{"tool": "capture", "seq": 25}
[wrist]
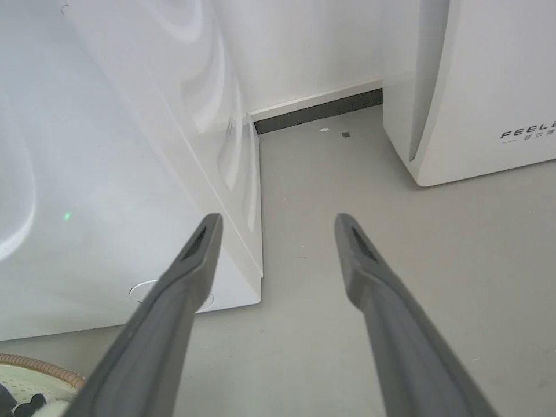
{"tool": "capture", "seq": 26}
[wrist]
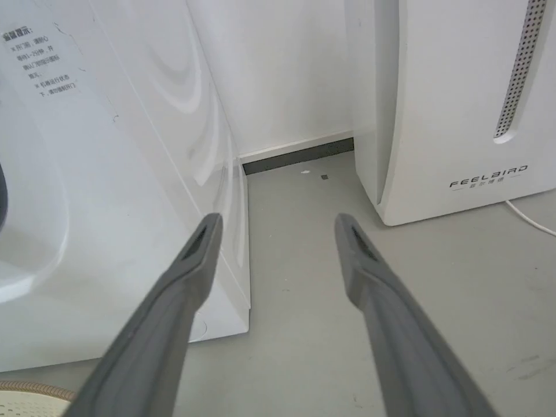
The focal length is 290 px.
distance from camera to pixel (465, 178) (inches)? 20.3 in.
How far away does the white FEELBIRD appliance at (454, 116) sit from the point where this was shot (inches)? 16.7 in.
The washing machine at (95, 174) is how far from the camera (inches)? 10.1 in.
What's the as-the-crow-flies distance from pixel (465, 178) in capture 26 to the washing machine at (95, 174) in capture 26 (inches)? 22.5 in.
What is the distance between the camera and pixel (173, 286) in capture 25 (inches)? 3.0 in.
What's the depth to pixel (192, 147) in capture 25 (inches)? 11.5 in.
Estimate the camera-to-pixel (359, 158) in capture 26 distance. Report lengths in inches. 25.8 in.
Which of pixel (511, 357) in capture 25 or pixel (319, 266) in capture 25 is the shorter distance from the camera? Pixel (511, 357) in capture 25.
